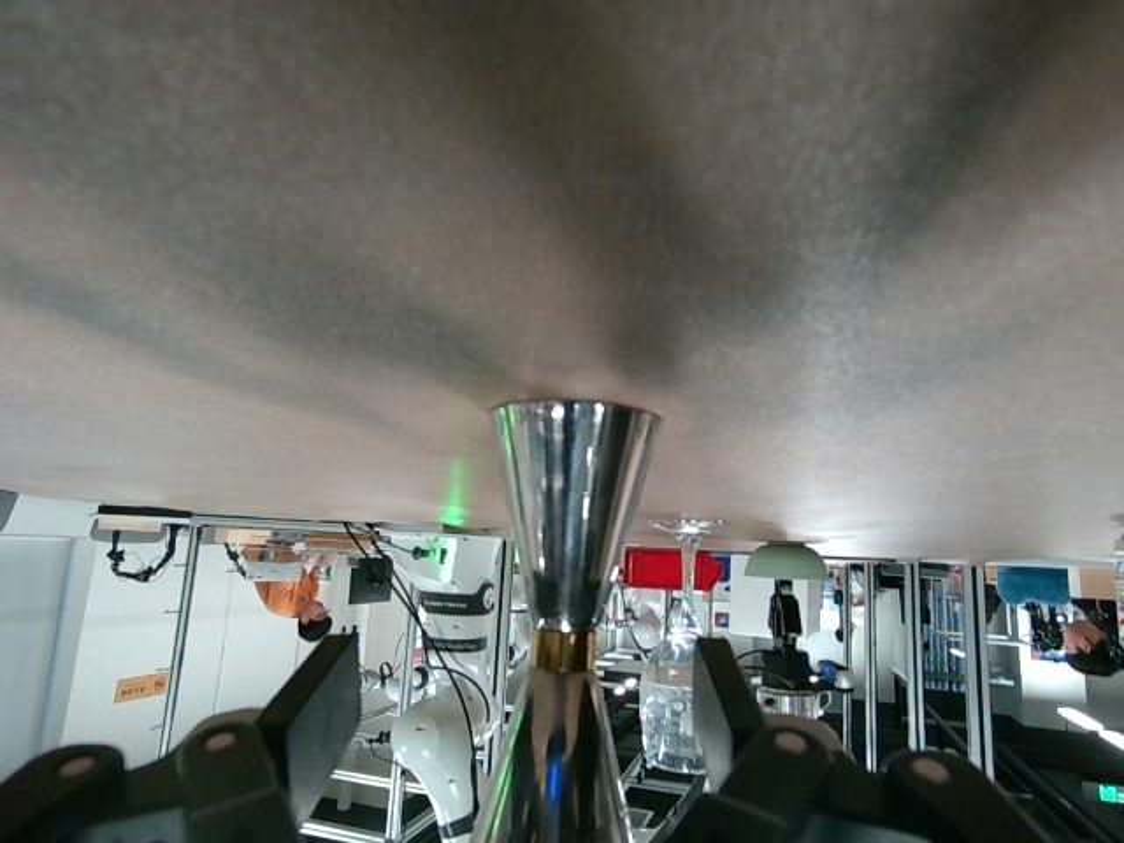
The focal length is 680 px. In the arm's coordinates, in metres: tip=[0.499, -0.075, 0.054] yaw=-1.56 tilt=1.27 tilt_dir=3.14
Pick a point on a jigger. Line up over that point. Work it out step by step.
Jigger: at (571, 510)
Spot straight below the gripper: (535, 428)
Gap right in the image ≈ 0.009 m
Gap up in the image ≈ 0.027 m, ignoring height (the point only appears below the landing spot because of the viewpoint)
Image right, in the arm's axes = (cos(yaw), sin(yaw)) = (cos(-1.56), sin(-1.56)) = (0.011, -1.000)
Image up, in the arm's axes = (-sin(yaw), cos(yaw)) = (1.000, 0.011)
Move = gap right · image right + gap up · image up = 0.009 · (0.011, -1.000) + 0.027 · (1.000, 0.011) = (0.027, -0.009) m
Target = tip + move = (0.499, -0.075) + (0.027, -0.009) = (0.526, -0.084) m
Distance to move = √(0.027² + (-0.009)²) = 0.028 m
Lined up already (within 0.02 m)? 0.028 ≥ 0.02, so no
